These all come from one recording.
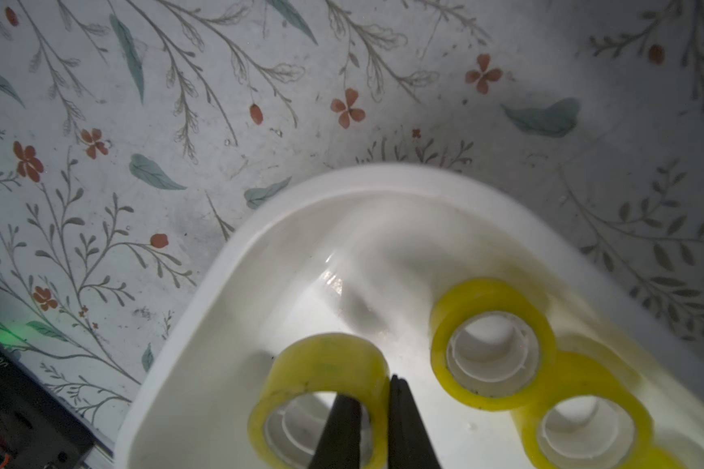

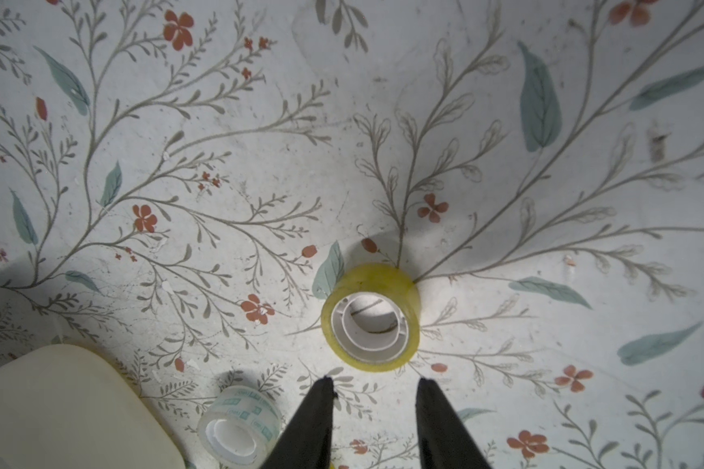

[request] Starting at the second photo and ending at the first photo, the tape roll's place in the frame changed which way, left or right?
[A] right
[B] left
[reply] A
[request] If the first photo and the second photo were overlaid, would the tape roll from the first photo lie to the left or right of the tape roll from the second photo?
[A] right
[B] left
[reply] A
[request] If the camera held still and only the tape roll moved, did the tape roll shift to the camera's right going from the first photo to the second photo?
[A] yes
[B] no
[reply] B
